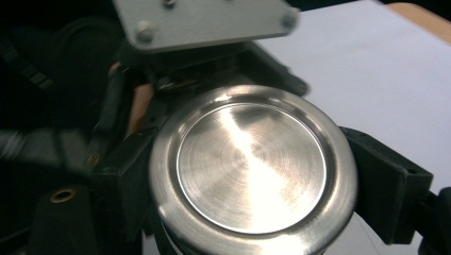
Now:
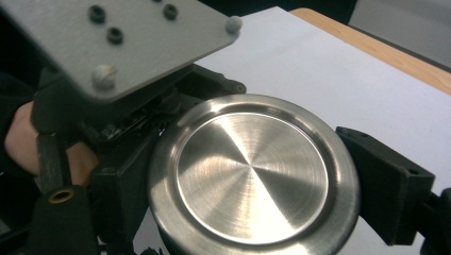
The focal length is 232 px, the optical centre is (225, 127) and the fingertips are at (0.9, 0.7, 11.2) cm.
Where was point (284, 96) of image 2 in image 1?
[354, 95]
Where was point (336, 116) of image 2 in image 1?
[410, 124]
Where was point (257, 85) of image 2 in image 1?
[327, 82]
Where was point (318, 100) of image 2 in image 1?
[394, 104]
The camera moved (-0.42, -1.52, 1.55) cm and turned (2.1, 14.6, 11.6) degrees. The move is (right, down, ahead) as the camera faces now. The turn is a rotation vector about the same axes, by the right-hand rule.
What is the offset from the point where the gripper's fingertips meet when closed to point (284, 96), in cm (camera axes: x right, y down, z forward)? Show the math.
Match in image 1: (354, 95)
Lens distortion: small
With the camera's turn undone = (354, 95) rotated by (-2.1, -14.6, -11.6) degrees = (278, 89)
Parallax in y = 89 - 96 = -7 px, too small to triangulate
Estimated depth ≈ 34.2 cm
Right of the camera = (x - centre x) × depth / focal length = (284 - 225) × 34.2 / 232 = 8.7 cm
Down from the camera = (y - centre y) × depth / focal length = (96 - 127) × 34.2 / 232 = -4.6 cm
Offset = (right, down, depth) - fingertips = (8.7, -4.6, 34.2) - (0.9, 0.7, 11.2) = (7.8, -5.3, 23.0) cm
Is that point where the fingertips would close? no
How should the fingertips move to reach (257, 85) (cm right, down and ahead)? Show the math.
Match in image 1: (327, 82)
Lens distortion: small
With the camera's turn undone = (327, 82) rotated by (-2.1, -14.6, -11.6) degrees = (253, 81)
Parallax in x = 253 - 257 = -4 px, too small to triangulate
Estimated depth ≈ 35.9 cm
Right of the camera = (x - centre x) × depth / focal length = (257 - 225) × 35.9 / 232 = 5.0 cm
Down from the camera = (y - centre y) × depth / focal length = (85 - 127) × 35.9 / 232 = -6.5 cm
Offset = (right, down, depth) - fingertips = (5.0, -6.5, 35.9) - (0.9, 0.7, 11.2) = (4.1, -7.2, 24.7) cm
Is that point where the fingertips would close? no
